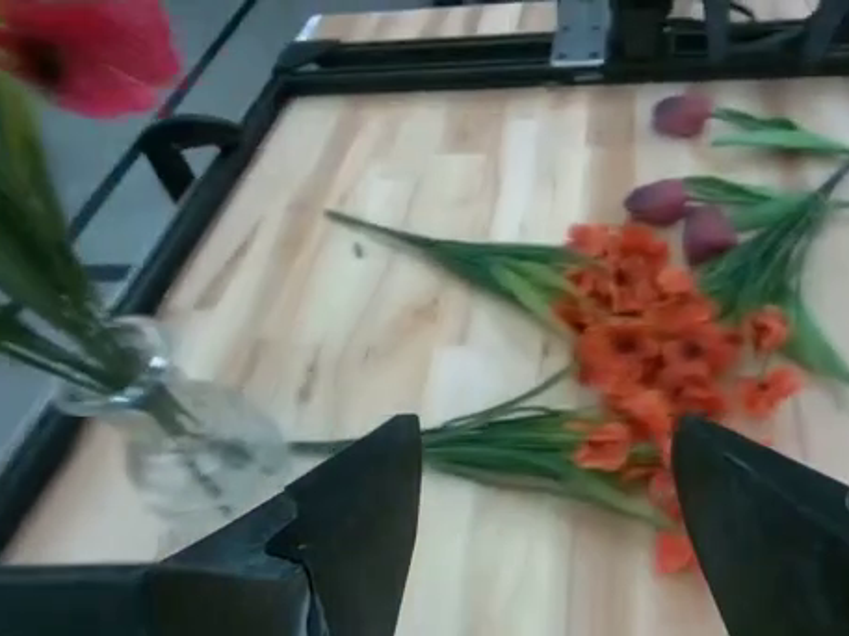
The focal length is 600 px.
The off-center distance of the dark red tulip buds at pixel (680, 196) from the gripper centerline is 4.9 inches to the right.
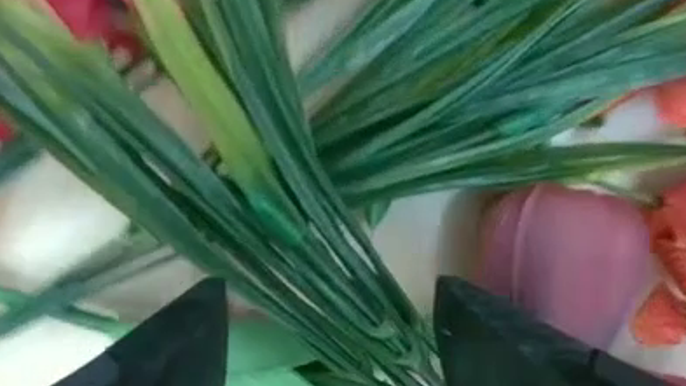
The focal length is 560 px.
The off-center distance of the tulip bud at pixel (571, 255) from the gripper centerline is 2.1 inches to the right.
